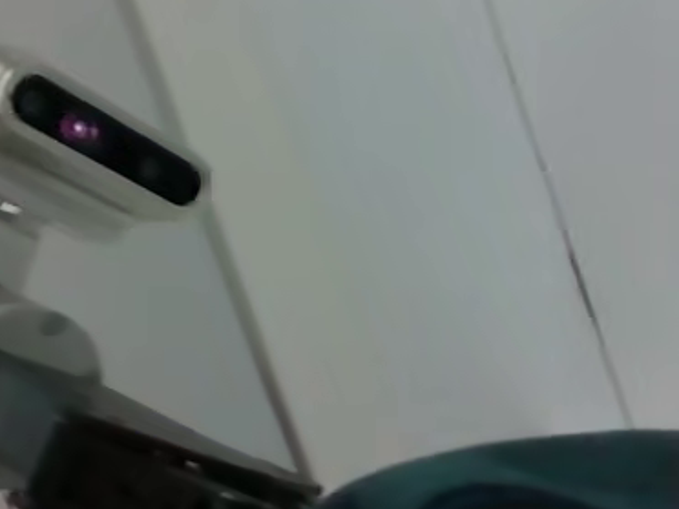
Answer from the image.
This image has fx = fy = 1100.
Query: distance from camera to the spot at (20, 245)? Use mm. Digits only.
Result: 385
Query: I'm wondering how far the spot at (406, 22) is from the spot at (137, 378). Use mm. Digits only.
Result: 630
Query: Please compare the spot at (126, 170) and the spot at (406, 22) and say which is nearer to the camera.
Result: spot at (126, 170)
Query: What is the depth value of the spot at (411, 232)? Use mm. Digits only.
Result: 790
